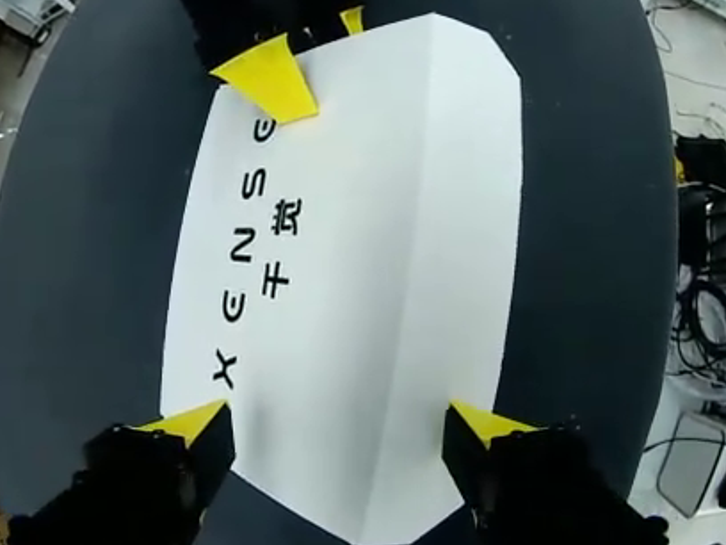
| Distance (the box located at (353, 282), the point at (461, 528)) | 0.166 m |
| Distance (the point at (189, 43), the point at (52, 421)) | 0.377 m |
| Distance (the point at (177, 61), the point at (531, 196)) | 0.289 m |
